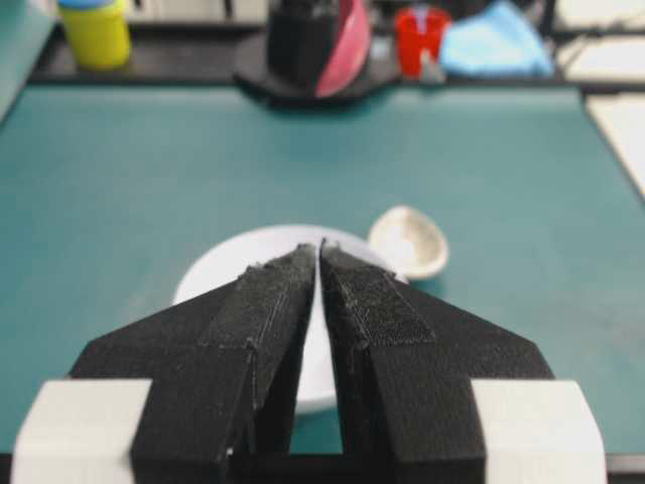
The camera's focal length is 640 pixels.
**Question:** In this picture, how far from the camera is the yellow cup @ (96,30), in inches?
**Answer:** 15.7

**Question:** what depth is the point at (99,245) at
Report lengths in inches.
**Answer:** 11.4

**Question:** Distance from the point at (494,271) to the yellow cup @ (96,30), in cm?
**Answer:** 28.4

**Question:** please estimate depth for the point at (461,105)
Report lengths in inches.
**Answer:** 15.6

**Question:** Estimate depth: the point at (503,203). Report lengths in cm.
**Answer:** 31.8

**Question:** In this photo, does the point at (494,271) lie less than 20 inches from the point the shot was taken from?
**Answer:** yes

